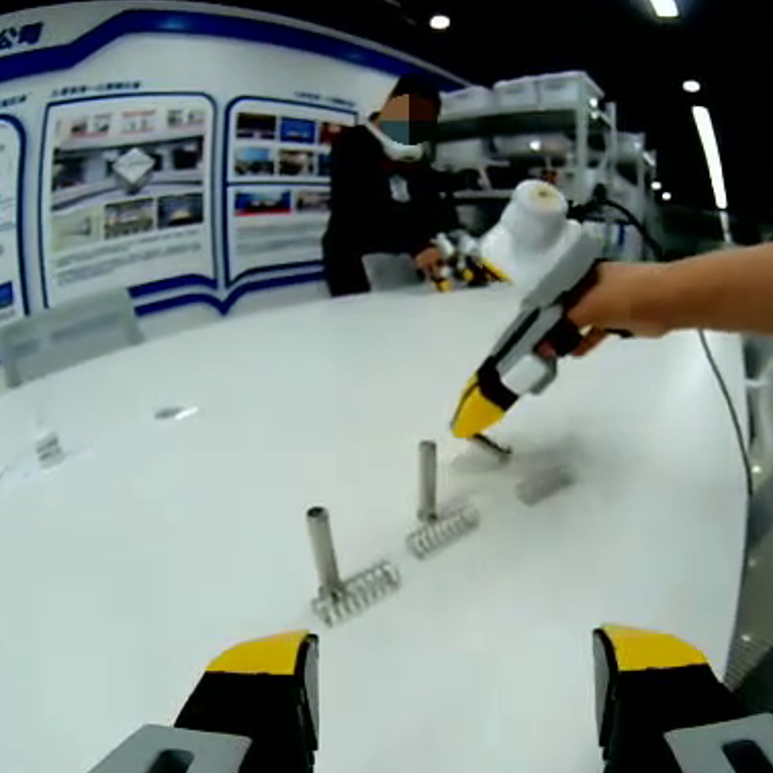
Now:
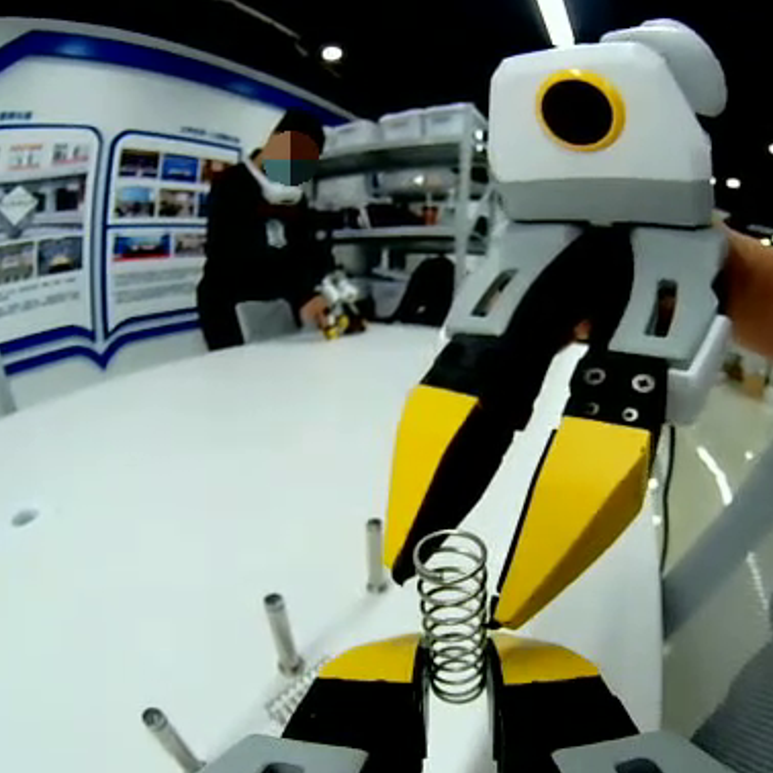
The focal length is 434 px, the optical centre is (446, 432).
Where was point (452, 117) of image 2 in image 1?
[566, 84]
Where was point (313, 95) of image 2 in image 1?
[425, 61]
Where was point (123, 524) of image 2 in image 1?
[268, 418]
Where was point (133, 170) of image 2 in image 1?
[250, 132]
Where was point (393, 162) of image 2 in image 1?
[510, 127]
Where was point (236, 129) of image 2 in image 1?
[351, 94]
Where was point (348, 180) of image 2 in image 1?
[466, 144]
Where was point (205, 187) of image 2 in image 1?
[324, 147]
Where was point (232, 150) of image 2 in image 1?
[348, 113]
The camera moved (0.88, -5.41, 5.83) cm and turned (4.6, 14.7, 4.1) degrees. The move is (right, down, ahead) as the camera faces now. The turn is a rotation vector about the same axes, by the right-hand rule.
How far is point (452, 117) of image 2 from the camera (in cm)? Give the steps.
In image 1: (566, 84)
Lens distortion: too large to triangulate
Estimated depth ~ 193.5 cm
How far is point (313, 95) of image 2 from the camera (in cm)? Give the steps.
In image 1: (425, 61)
Lens distortion: too large to triangulate
Estimated depth ~ 245.8 cm
